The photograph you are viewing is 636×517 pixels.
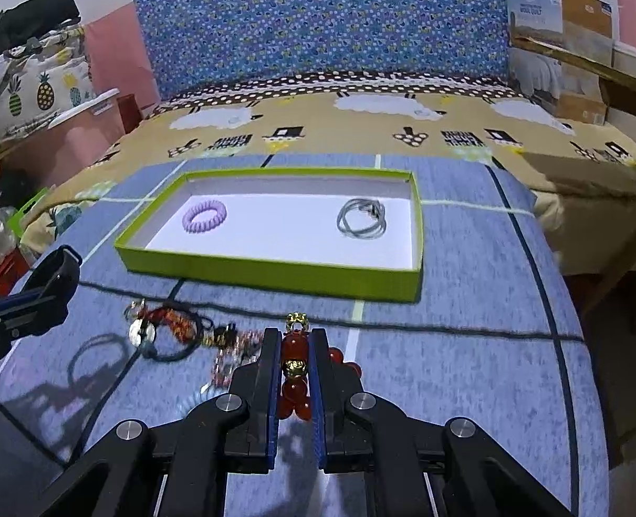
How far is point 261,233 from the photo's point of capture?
311 mm

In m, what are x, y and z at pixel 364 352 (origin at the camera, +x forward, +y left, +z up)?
(0.203, -0.031, -0.061)

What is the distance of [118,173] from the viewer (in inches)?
25.78

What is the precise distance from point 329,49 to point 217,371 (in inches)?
53.89

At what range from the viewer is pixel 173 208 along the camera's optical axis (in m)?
0.358

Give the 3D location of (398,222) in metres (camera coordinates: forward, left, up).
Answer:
(0.307, -0.079, 0.035)

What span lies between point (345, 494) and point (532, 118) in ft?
3.626

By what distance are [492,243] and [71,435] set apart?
38.0 cm

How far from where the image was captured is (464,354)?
0.193 m

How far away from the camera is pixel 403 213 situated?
0.320 metres

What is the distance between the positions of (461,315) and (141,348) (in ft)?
0.774

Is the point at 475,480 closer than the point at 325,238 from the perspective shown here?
Yes

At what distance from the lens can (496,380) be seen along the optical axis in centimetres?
17.4

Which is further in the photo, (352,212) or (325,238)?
(352,212)

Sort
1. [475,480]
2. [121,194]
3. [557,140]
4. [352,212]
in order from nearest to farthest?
[475,480] → [352,212] → [121,194] → [557,140]

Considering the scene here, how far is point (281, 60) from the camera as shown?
1.209 metres

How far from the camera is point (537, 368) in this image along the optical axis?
0.174 metres
